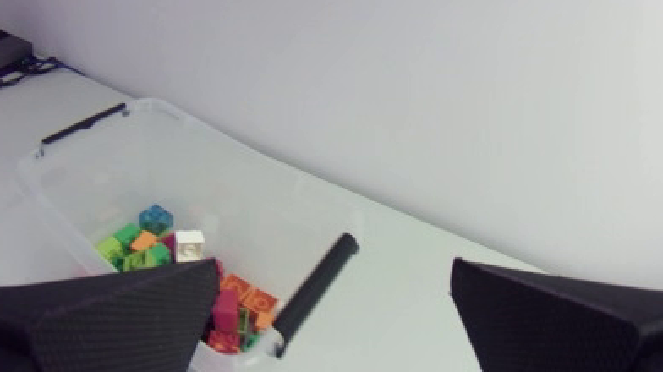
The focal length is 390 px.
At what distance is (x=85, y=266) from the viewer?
227mm

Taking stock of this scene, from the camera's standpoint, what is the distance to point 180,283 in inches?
3.04

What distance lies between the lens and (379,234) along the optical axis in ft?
1.907

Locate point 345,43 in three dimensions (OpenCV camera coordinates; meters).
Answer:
(0.021, -0.210, 0.540)

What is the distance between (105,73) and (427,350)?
2.704 ft

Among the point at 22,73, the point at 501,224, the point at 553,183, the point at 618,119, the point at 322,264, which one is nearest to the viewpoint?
the point at 322,264

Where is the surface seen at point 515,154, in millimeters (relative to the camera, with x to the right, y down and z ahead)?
(278, -46, 536)

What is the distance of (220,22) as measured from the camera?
0.585 meters

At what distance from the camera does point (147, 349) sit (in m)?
0.064

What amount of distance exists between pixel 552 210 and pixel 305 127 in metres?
0.436

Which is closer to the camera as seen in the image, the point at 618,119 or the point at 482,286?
the point at 482,286

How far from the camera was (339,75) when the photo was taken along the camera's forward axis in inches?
22.45

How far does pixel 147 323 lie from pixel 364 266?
18.52 inches

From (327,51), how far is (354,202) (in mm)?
244

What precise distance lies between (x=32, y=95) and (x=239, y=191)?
650mm

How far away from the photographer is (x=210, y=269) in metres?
0.094

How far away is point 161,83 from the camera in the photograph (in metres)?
0.690

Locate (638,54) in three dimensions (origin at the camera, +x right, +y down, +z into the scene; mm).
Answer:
(428, -178, 387)

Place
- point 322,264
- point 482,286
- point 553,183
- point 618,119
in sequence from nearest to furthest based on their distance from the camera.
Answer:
point 482,286, point 322,264, point 618,119, point 553,183

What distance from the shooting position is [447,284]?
526 mm

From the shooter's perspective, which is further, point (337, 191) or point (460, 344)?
point (337, 191)

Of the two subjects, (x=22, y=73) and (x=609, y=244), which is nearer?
(x=609, y=244)

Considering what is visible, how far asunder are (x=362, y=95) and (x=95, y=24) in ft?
2.007
